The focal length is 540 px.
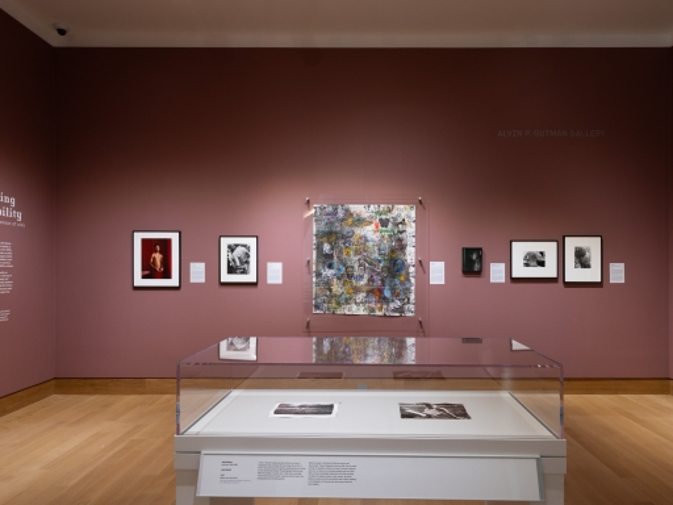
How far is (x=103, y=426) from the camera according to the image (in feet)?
17.3

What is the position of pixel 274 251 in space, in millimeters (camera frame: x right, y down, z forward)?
(-736, -7, 6531)

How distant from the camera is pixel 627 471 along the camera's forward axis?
12.7 feet

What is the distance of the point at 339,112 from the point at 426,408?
4750 mm

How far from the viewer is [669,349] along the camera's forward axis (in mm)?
6249

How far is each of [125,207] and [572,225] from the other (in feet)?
17.6

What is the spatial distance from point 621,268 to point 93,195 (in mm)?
6394

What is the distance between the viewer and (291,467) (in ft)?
7.02

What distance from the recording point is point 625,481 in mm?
3679

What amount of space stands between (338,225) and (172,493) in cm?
354

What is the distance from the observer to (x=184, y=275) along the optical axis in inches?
260

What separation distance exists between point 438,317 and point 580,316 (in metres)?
1.71

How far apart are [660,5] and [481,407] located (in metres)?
5.51

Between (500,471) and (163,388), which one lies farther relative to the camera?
(163,388)

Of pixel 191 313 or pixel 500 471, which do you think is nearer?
pixel 500 471

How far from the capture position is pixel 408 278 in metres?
6.34

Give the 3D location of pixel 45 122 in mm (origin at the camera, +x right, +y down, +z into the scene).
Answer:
(-3390, -1515, 6551)

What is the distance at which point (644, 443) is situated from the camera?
447 centimetres

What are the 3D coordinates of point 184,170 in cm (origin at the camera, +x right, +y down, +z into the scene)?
(-181, -99, 664)

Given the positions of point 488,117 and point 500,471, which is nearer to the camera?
point 500,471

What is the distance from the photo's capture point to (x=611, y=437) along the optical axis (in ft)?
15.3
